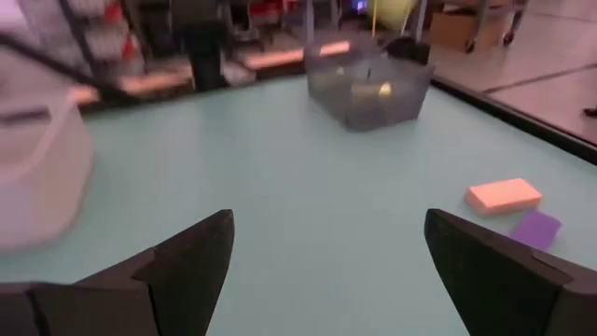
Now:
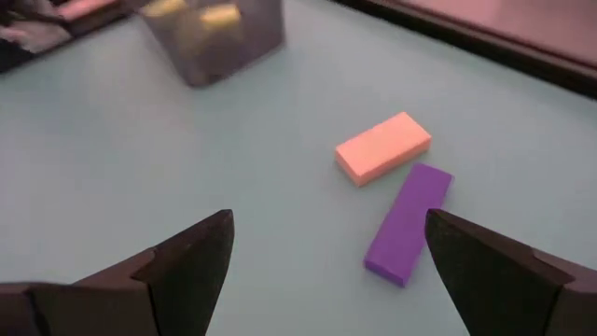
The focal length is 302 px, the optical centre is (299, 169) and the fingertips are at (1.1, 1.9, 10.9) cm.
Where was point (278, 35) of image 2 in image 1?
[413, 111]
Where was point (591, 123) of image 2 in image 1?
out of view
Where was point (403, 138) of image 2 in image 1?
[521, 192]
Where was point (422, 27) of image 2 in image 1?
[533, 130]
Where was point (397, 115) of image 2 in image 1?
[515, 178]
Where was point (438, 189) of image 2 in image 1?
[549, 230]
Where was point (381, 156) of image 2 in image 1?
[504, 199]
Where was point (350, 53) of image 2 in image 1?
[471, 134]
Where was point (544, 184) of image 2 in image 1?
out of view
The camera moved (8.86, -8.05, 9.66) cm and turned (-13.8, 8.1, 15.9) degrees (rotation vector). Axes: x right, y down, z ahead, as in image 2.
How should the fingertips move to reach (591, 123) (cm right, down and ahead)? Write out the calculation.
In image 1: out of view, so can't triangulate
Depth by eye ≈ 20.5 cm
Right of the camera ≈ 20.1 cm
Down from the camera ≈ -3.1 cm
Offset = (right, down, depth) - fingertips = (20.1, -3.1, 20.5) - (1.1, 1.9, 10.9) = (19.0, -5.0, 9.6) cm
Would the fingertips close on that exact spot? no
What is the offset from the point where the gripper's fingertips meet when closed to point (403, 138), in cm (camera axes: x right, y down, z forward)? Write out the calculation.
In image 1: (521, 192)
Lens distortion: small
With the camera's turn undone = (521, 192) rotated by (13.8, -8.1, -15.9) degrees = (456, 68)
Parallax in y = 68 - 138 = -70 px
Pixels from centre = 68 - 169 = -101 px
Depth = (focal length · move down - pixels from centre · move ahead) / parallax = (302 · (-8.05) - (-101) · 9.66) / (-70) = (-2431.1 - (-975.66)) / (-70) = -1455.44 / (-70) = 20.8 cm
Right of the camera = (x - centre x) · depth / focal length = (403 - 299) · 20.8 / 302 = 7.2 cm
Down from the camera = (y - centre y) · depth / focal length = (138 - 169) · 20.8 / 302 = -2.1 cm
Offset = (right, down, depth) - fingertips = (7.2, -2.1, 20.8) - (1.1, 1.9, 10.9) = (6.1, -4.0, 9.9) cm
Would the fingertips close on that exact spot? no
